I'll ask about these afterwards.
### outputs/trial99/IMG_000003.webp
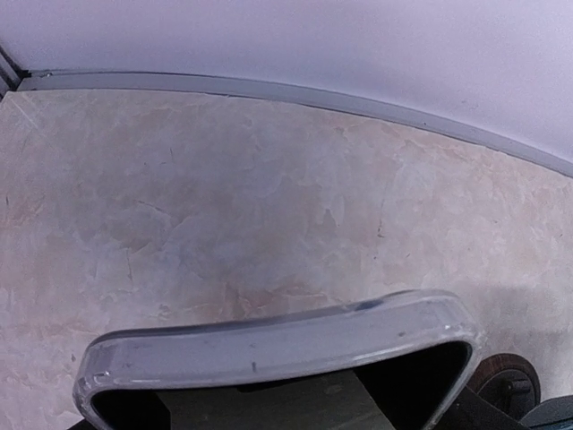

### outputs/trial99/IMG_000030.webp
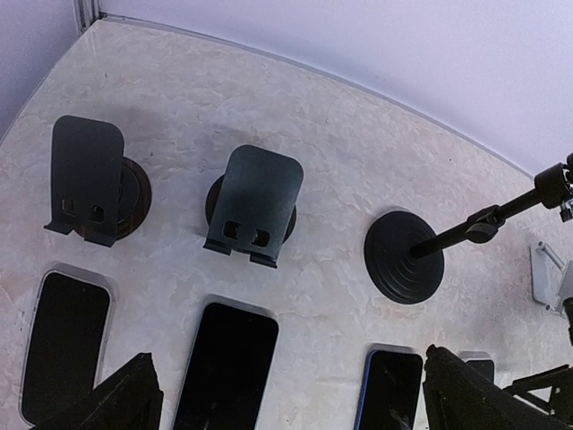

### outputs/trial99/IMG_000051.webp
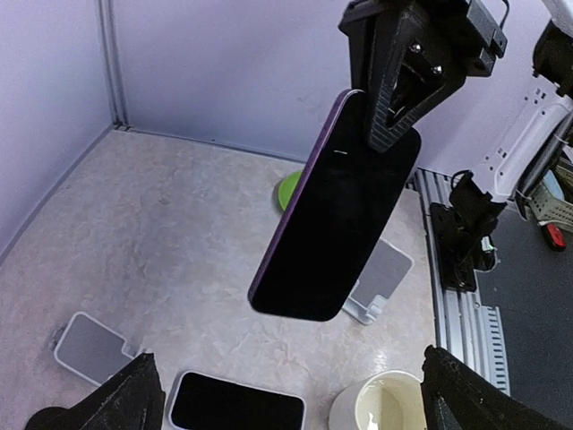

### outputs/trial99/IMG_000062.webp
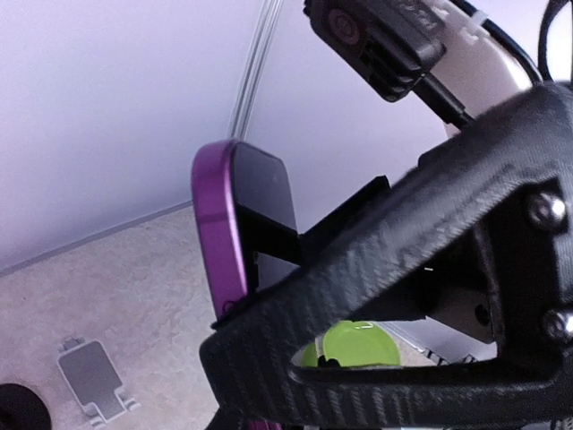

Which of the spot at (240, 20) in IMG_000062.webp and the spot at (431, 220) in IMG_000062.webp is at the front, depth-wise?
The spot at (431, 220) in IMG_000062.webp

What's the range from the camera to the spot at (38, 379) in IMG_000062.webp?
29.3 cm

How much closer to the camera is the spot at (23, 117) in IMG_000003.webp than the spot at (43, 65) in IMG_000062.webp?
10.5 cm

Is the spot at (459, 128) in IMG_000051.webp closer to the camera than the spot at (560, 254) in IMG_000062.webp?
No

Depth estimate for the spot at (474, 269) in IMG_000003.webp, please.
20.1 cm

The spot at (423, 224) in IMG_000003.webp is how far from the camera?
21.0 cm

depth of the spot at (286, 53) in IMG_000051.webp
55.3 cm

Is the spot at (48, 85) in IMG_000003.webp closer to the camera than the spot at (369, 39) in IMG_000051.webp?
No

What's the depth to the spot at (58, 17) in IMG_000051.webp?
39.3 cm

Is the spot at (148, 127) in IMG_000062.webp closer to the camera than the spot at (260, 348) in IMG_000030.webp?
No

